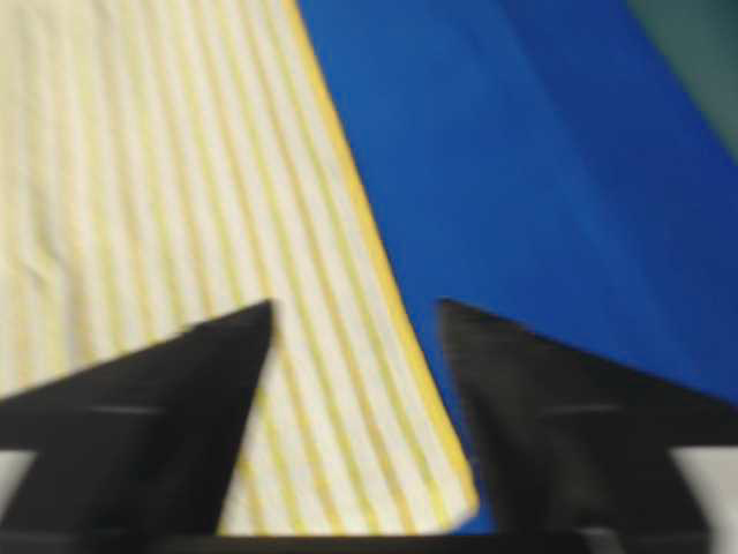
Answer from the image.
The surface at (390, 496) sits 0.301 metres from the camera.
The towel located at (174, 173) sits 0.380 metres from the camera.
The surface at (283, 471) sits 0.305 metres from the camera.
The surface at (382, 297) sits 0.346 metres from the camera.
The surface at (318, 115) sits 0.403 metres from the camera.
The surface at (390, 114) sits 0.407 metres from the camera.
